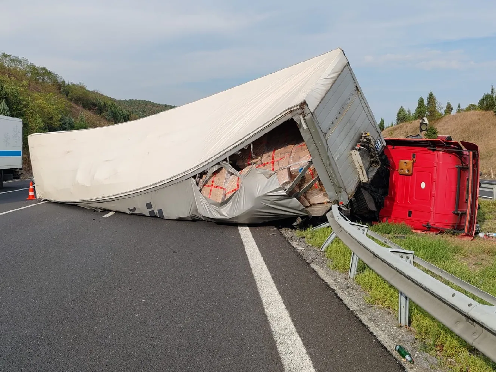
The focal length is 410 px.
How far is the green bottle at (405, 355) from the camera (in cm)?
286.9
